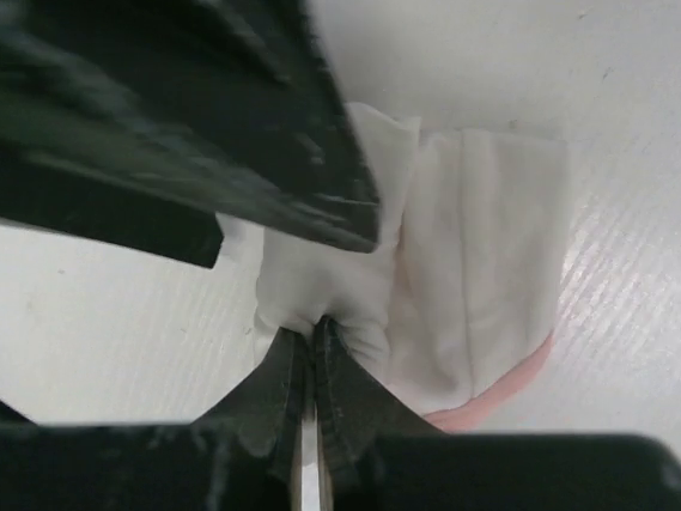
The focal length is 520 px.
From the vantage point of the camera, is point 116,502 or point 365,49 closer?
point 116,502

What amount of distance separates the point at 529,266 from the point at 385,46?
0.253ft

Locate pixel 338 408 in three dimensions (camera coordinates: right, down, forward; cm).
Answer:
(-0.1, 2.5, 8.3)

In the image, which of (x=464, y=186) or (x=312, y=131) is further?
(x=464, y=186)

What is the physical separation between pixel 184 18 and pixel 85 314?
0.150m

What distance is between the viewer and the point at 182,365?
0.182m

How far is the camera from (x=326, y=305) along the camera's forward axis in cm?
14.2

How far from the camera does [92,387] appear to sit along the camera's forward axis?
193 millimetres

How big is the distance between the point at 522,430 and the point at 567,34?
114mm

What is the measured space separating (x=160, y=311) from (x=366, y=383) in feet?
0.367

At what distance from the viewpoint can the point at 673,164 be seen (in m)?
0.142

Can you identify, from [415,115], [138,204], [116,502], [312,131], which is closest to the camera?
[116,502]

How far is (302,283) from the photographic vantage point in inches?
5.61

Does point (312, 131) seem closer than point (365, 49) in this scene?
Yes

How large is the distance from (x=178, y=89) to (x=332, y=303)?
8.3cm

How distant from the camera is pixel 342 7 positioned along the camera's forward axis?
6.23 inches

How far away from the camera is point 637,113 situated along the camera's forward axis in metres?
0.143

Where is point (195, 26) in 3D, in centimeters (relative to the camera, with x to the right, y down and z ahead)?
(-2.1, -3.3, 7.5)

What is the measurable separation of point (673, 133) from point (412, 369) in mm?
95

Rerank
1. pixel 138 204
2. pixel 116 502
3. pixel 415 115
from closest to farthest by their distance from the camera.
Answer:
pixel 116 502
pixel 138 204
pixel 415 115

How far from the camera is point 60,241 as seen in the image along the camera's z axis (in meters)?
0.190

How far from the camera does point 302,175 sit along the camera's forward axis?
9.0 centimetres

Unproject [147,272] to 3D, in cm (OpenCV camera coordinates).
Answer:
(-7.0, 0.6, 18.2)
